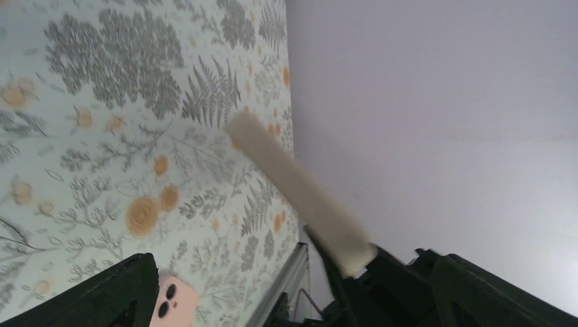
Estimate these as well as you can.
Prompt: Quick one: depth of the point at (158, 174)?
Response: about 30.9 cm

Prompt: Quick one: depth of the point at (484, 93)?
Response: about 66.3 cm

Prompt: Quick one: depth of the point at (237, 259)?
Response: about 47.6 cm

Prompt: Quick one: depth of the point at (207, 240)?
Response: about 39.5 cm

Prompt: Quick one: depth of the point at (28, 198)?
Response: about 19.6 cm

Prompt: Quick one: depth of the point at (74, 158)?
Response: about 22.5 cm

